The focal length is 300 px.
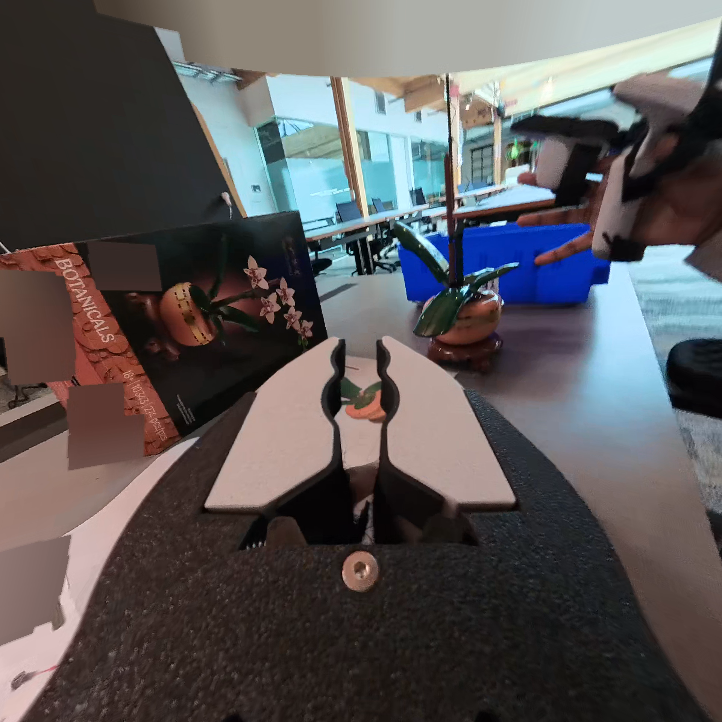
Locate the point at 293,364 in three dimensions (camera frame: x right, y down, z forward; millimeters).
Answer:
(-24, 1, 108)

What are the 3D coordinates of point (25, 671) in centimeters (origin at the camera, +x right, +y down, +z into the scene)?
(-16.6, 15.3, 14.9)

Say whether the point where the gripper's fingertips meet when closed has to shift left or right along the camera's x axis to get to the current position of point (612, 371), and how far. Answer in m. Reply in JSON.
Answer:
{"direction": "right", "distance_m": 0.233}

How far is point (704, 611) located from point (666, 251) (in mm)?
3966

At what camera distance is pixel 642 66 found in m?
4.610

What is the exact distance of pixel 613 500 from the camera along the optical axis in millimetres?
173

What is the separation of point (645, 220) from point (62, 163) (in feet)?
1.812

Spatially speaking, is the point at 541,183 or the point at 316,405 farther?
the point at 541,183

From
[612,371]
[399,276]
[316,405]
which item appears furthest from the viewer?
[399,276]

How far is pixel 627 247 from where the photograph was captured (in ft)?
0.866

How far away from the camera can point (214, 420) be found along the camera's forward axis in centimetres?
33.1

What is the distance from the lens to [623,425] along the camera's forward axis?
0.724ft

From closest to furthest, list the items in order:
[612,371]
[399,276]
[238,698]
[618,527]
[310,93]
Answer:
[238,698], [618,527], [612,371], [399,276], [310,93]

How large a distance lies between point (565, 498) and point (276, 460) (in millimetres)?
65

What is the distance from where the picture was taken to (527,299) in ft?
1.463

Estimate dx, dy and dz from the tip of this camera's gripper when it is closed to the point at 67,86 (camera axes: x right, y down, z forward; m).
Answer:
(-0.311, -0.282, 0.176)

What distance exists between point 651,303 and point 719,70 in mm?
2333

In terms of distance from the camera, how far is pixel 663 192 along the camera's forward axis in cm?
23.7

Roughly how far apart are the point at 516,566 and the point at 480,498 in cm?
1.5

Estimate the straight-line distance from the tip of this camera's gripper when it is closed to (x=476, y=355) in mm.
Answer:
205

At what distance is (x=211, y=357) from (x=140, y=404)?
0.249 feet

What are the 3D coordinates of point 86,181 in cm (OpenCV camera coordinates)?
(-29.3, -19.1, 32.3)

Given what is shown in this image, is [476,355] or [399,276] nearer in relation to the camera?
[476,355]

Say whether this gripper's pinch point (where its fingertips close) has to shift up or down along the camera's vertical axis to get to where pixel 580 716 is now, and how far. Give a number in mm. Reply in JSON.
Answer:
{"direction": "down", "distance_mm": 52}

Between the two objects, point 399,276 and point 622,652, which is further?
point 399,276

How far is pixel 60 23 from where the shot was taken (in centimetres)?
32.3

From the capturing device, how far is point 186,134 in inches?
16.17
